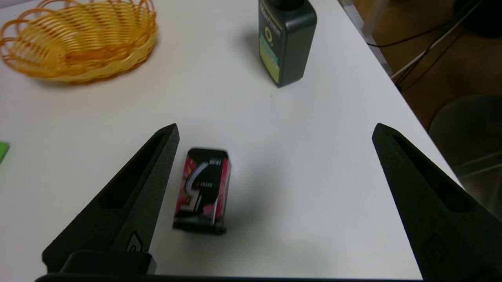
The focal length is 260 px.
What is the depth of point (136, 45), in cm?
30.9
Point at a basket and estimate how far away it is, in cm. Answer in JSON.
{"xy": [76, 41], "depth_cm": 32.7}
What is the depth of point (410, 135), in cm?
29.1
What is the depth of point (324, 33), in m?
0.345
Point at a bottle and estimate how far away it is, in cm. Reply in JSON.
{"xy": [285, 43], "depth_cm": 23.7}
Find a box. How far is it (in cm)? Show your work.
Position in the image: (202, 190)
Edges: (198, 231), (208, 148)
Size in pixels = √((208 - 198)² + (231 - 148)²) = 84 px
Real size ≈ 7.5 cm
Distance = focal length · real size / size in pixels = 260 · 7.5 / 84 = 23.2 cm
